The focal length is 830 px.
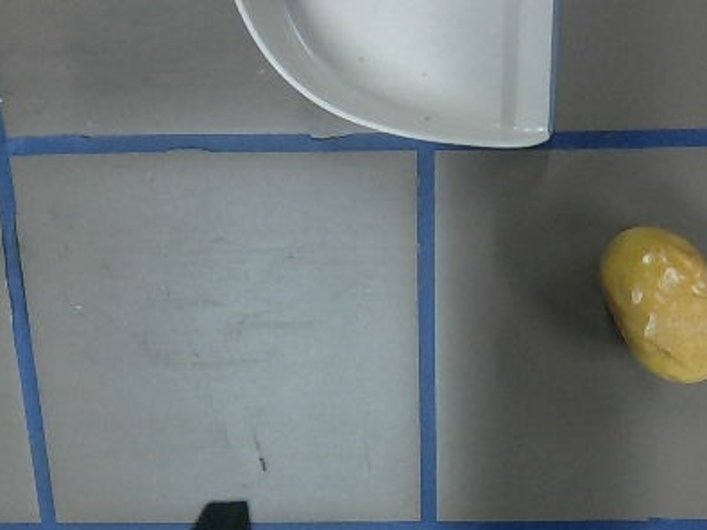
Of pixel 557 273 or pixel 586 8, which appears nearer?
pixel 586 8

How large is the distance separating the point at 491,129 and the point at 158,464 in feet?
0.925

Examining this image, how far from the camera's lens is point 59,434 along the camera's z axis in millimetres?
508

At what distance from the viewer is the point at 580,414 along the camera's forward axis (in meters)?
0.477

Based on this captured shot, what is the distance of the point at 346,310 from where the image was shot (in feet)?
1.594

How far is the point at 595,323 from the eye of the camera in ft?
1.552

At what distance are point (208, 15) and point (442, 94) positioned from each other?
13.7 centimetres

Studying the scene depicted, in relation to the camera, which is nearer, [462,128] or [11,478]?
[462,128]

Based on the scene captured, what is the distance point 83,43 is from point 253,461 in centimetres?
25.7

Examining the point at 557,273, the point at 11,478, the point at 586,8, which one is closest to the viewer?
the point at 586,8

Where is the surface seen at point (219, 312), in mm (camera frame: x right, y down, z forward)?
(-79, 28, 497)

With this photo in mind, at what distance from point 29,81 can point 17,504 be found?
249 mm

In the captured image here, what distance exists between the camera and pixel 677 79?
442 millimetres

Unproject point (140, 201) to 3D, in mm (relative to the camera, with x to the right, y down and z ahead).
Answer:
(-120, -36, 490)

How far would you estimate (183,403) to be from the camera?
0.506 m

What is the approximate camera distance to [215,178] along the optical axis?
1.589 feet

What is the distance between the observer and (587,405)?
0.477 meters

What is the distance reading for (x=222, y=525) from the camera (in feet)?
0.416

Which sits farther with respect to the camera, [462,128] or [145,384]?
[145,384]

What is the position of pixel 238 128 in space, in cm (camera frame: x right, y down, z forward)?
(-6.3, -7.6, 47.7)

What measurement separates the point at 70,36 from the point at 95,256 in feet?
0.398

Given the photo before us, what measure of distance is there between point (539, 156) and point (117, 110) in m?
0.237

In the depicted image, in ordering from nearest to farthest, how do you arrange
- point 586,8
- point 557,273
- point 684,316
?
point 684,316
point 586,8
point 557,273
